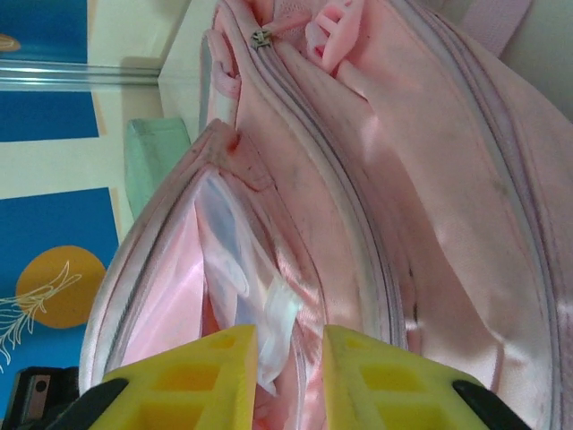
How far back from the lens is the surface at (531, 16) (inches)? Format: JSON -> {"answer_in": 6.0}
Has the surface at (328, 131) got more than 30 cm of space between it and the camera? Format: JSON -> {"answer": false}
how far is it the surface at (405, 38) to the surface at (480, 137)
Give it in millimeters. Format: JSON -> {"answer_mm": 52}
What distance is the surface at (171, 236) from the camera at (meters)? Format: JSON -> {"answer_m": 0.123}
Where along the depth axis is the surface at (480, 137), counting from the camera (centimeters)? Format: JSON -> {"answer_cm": 10.9}
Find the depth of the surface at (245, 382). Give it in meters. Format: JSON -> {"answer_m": 0.073}
